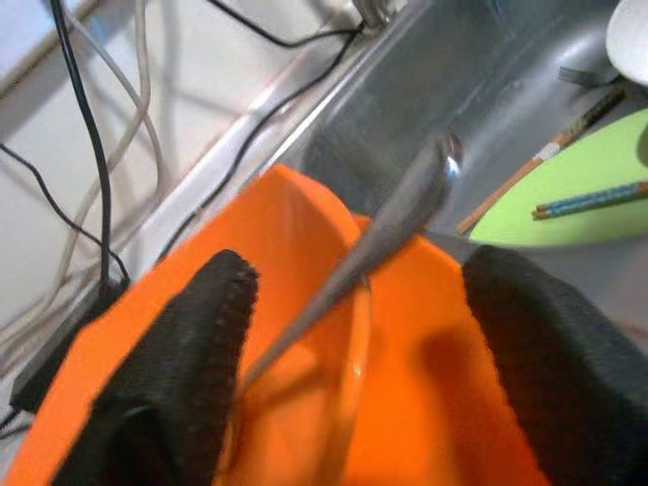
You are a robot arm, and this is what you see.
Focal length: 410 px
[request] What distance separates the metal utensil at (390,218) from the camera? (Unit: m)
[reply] 0.094 meters.
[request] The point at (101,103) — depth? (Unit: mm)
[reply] 395 millimeters.
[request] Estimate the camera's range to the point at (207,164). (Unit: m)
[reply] 0.457 meters.
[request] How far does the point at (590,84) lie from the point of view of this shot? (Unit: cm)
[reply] 43.0 centimeters.
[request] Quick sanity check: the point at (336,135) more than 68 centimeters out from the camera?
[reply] No.
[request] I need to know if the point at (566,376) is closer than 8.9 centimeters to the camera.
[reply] Yes.
